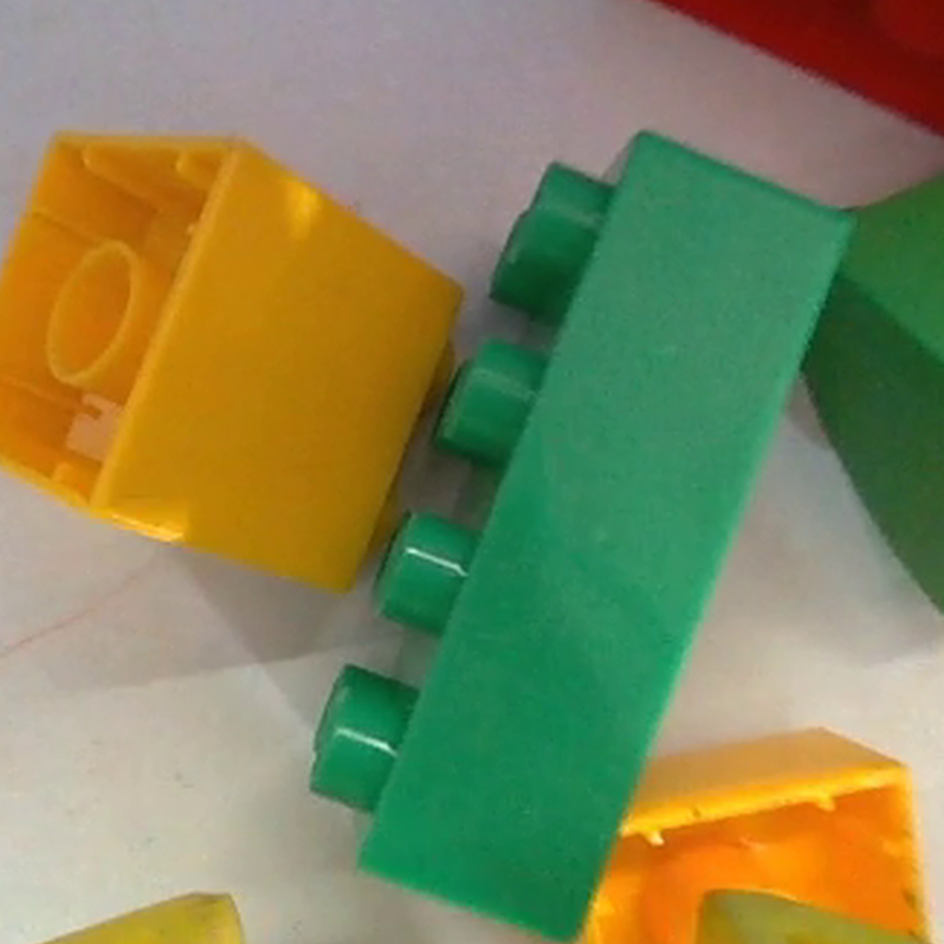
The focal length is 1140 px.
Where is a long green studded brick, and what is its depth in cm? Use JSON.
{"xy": [676, 276], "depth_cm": 9.0}
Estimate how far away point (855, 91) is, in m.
0.12
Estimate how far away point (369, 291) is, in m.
0.10
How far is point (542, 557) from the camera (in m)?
0.09
